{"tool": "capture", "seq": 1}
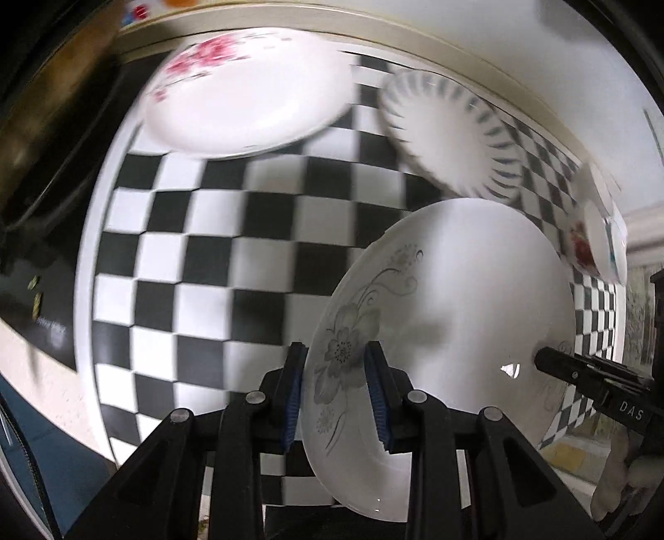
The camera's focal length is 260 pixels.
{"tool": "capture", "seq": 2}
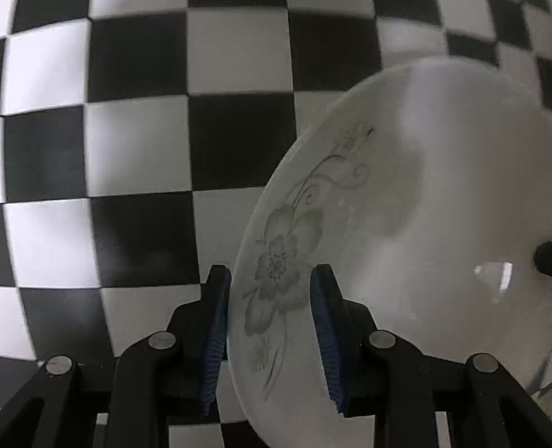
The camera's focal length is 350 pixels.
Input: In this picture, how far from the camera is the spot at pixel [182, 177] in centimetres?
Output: Roughly 15 cm
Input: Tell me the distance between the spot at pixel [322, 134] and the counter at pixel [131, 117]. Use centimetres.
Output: Roughly 9 cm
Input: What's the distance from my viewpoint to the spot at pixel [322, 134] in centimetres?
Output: Roughly 12 cm
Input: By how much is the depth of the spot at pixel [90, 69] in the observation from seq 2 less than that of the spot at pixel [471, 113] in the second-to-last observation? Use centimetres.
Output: 13 cm
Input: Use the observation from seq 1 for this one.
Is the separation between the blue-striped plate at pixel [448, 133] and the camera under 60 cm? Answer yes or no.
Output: Yes
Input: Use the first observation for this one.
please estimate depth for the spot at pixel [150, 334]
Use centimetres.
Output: Roughly 18 cm
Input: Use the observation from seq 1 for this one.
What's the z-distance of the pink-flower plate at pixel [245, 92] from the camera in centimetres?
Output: Roughly 21 cm
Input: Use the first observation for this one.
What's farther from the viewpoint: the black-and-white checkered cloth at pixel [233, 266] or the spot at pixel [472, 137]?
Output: The spot at pixel [472, 137]
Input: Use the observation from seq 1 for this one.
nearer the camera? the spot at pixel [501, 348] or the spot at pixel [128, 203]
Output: The spot at pixel [501, 348]
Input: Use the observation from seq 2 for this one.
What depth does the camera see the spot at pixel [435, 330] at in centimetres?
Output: Roughly 17 cm
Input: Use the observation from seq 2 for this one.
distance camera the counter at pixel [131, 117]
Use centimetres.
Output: Roughly 14 cm
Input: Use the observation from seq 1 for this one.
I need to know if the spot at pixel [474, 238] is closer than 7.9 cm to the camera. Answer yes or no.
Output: No
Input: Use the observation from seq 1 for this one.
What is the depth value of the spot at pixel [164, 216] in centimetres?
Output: Roughly 19 cm
